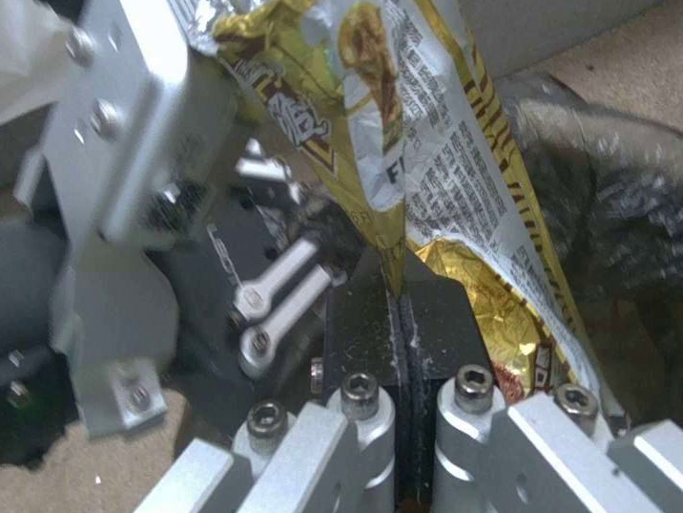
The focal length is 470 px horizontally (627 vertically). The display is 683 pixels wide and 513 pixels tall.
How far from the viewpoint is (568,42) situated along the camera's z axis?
81.7 cm

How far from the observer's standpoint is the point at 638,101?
75.7 centimetres

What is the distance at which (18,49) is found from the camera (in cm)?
43.1

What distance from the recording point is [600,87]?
0.784m

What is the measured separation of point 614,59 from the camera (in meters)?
0.804

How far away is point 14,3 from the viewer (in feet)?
1.326

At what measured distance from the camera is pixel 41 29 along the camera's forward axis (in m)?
0.435

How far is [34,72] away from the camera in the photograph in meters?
0.464
